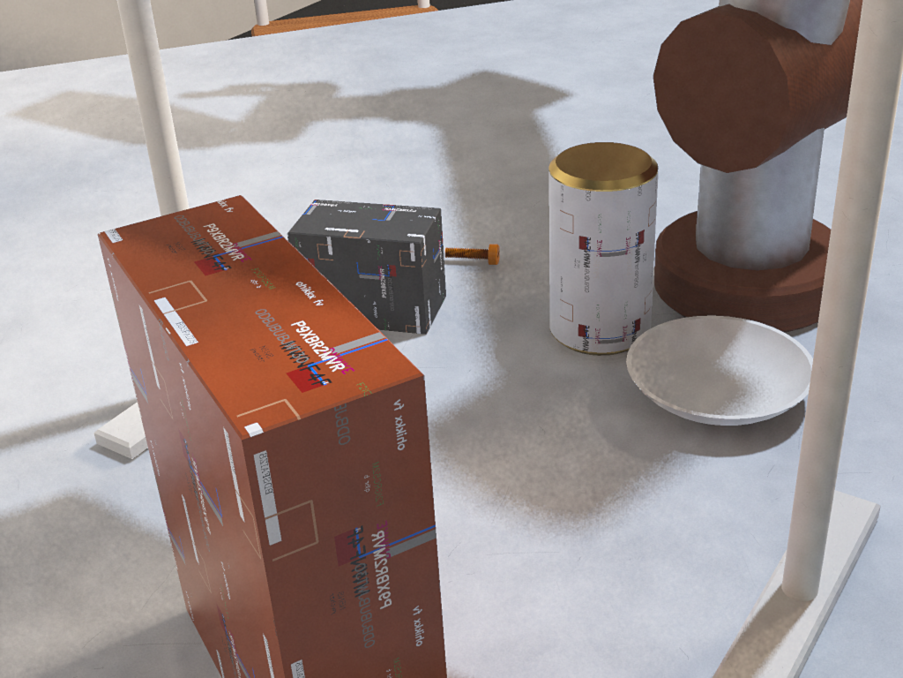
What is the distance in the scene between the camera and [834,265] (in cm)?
44.9

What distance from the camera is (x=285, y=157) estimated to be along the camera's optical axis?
41.04 inches

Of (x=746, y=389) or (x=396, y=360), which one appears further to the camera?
(x=746, y=389)

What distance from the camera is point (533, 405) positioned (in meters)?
0.70

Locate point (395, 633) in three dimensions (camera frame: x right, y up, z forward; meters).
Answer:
(-0.020, -0.104, 0.412)

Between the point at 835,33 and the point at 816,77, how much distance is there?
1.25 inches

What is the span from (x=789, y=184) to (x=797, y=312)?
8.3cm

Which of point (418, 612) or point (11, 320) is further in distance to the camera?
point (11, 320)

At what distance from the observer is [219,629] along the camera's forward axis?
495 mm

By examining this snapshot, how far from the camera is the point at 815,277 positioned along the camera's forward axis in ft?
2.45

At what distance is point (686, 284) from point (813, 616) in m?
0.28

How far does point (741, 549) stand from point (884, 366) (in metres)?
0.20

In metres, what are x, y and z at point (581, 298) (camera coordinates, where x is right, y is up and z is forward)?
(0.081, 0.025, 0.722)

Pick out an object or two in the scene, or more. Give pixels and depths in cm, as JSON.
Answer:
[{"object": "box", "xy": [378, 259], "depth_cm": 75.4}]

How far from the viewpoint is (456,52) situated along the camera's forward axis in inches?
49.75

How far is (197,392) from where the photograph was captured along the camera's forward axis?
37.8 centimetres

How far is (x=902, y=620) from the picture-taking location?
54.3 cm

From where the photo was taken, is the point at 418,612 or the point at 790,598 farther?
the point at 790,598
